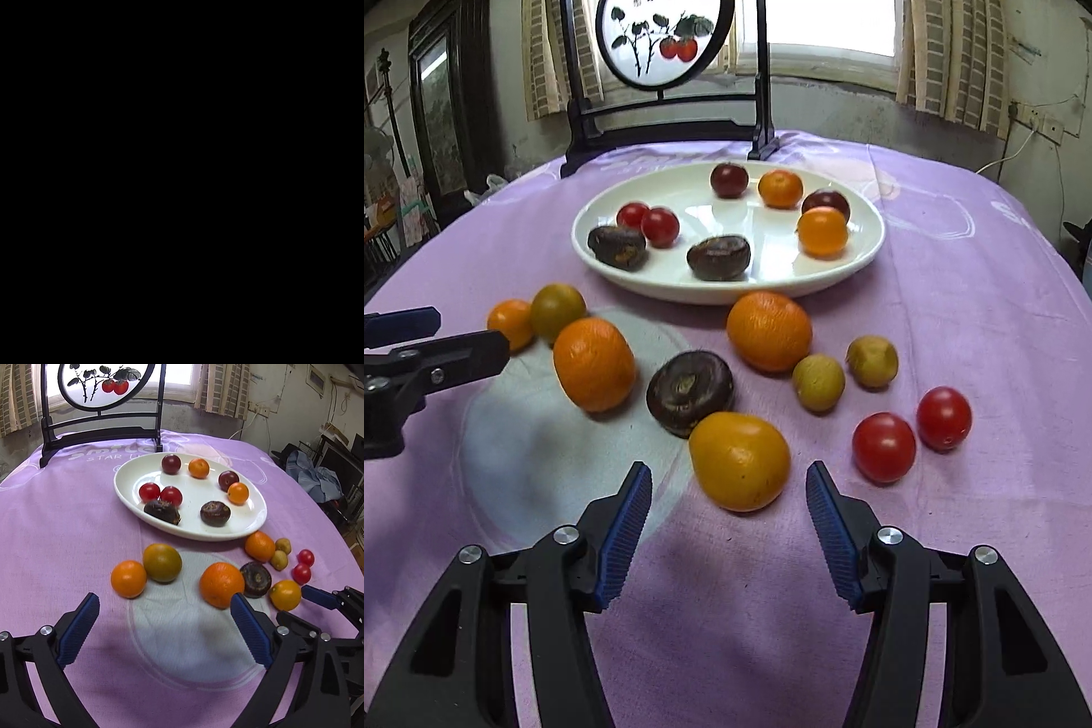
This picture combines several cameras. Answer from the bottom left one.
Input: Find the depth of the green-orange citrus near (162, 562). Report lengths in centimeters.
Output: 16.1 cm
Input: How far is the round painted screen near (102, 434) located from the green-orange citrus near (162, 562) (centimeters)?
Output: 45.5 cm
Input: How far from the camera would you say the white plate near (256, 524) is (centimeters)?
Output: 22.7 cm
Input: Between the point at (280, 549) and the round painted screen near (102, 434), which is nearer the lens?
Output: The point at (280, 549)
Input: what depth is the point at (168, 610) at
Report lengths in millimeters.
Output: 160 mm
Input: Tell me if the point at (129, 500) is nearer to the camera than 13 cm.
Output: No
